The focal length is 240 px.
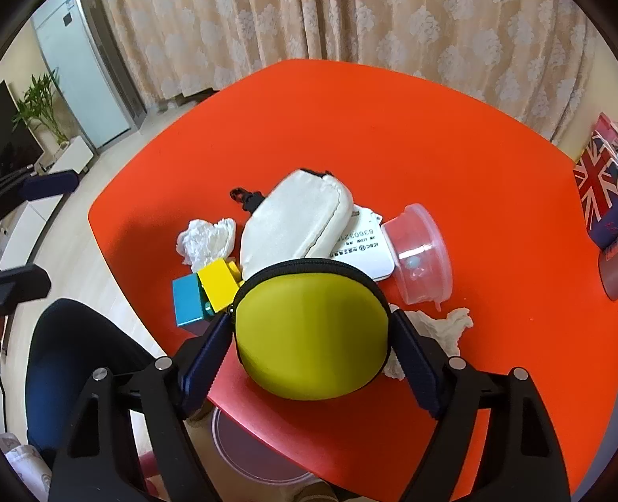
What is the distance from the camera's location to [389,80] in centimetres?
32.2

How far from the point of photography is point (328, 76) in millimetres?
341

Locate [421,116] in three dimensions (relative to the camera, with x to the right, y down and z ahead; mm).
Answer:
(145, -174, 257)

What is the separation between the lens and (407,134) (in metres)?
0.237

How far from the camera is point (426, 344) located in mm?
83

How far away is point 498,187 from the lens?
19.0 cm

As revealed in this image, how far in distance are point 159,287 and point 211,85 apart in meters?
1.539

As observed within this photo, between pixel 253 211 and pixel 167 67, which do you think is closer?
pixel 253 211

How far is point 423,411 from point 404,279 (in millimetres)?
86

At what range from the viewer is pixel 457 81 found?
0.727 meters

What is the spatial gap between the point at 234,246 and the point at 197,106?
330mm

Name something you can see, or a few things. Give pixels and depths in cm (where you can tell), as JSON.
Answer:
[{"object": "yellow round zip case", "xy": [312, 332], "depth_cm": 9.7}, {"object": "clear plastic tub", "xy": [421, 253]}, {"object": "white card", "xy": [364, 241], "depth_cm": 13.8}]

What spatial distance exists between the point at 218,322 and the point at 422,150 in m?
0.244

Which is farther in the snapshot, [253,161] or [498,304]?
[253,161]

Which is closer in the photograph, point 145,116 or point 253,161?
point 253,161

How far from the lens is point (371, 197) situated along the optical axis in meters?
0.194

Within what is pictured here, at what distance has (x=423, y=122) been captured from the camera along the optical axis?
0.821 feet

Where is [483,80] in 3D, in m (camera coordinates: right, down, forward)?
(0.749, -0.731, 0.637)
